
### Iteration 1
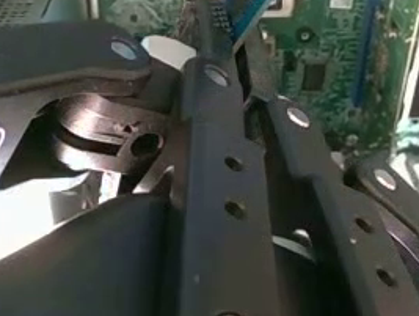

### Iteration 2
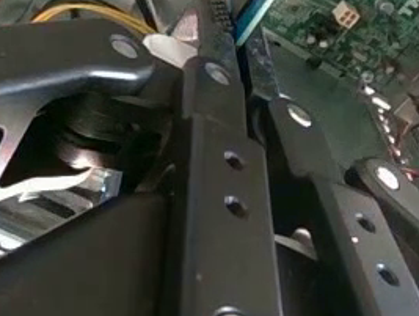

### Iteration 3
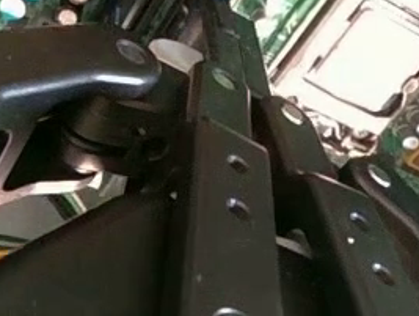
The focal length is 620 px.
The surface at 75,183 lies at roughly 114 mm from the camera.
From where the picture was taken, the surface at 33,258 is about 73 mm away.
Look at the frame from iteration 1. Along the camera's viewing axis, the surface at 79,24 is 114 mm out.
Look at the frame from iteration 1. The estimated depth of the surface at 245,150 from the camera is 103 mm.
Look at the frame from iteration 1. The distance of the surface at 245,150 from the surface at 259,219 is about 17 mm.
